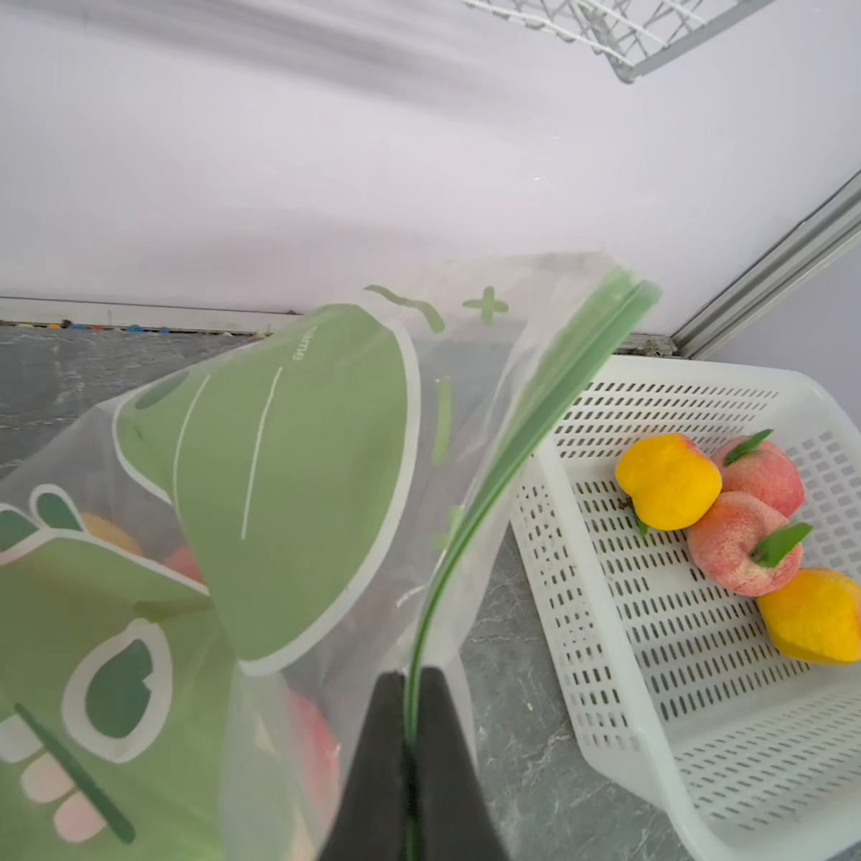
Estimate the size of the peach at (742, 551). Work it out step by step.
Actual span ≈ 6.7 cm
Edges: (723, 586), (768, 506)
Span in pixels = √((768 - 723)² + (586 - 506)²) = 92 px
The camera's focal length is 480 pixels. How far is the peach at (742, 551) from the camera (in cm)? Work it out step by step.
Distance from the camera = focal length · actual span / span in pixels = 480 · 6.7 / 92 = 35.0 cm
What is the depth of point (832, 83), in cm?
36.3
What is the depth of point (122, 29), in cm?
24.8
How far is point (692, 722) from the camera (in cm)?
34.1
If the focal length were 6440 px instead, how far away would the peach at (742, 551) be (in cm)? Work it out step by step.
Distance from the camera = focal length · actual span / span in pixels = 6440 · 6.7 / 92 = 469.0 cm
